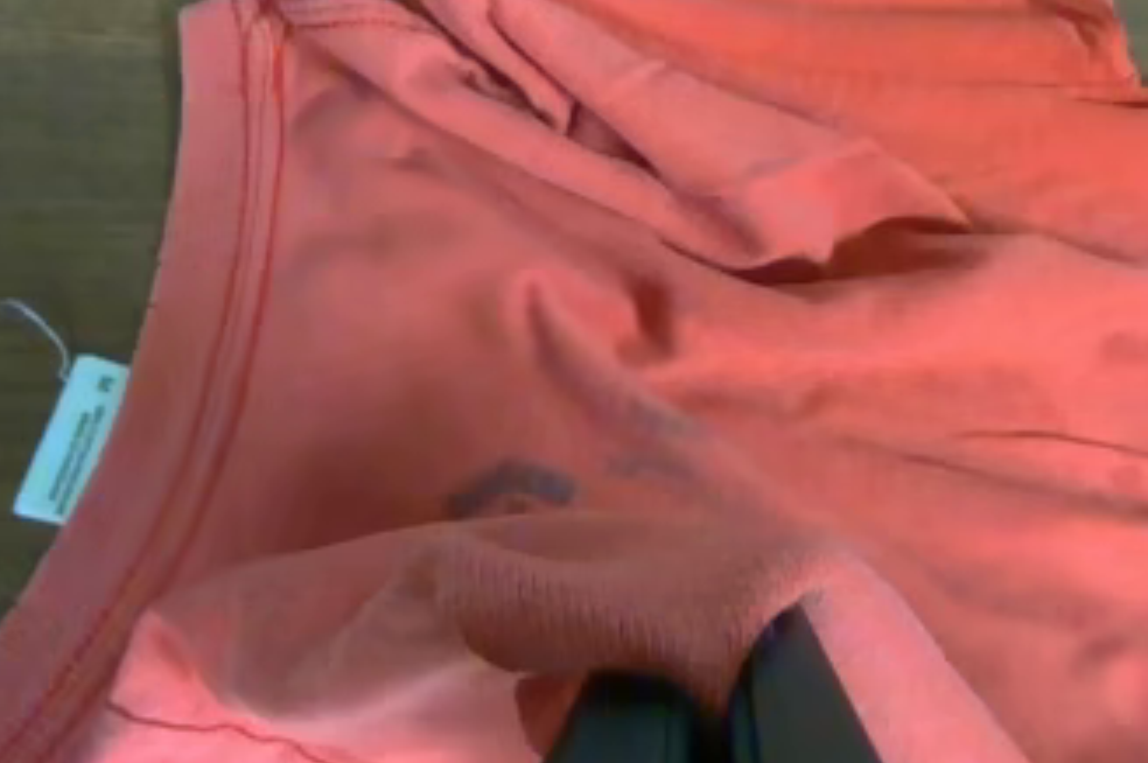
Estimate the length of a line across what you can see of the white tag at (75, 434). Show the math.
Physical size ≈ 3.2 cm
Opposite edges: (40, 519), (106, 361)
Size in pixels = √((106 − 40)² + (519 − 361)²) = 171 px
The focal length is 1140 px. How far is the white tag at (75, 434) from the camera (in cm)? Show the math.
Depth = focal length × physical size / size in pixels = 1140 × 3.2 / 171 = 21.3 cm
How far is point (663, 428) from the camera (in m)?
0.263
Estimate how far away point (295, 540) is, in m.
0.228
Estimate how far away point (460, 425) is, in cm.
24.8
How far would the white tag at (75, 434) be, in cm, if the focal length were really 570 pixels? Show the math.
Depth = focal length × physical size / size in pixels = 570 × 3.2 / 171 = 10.7 cm
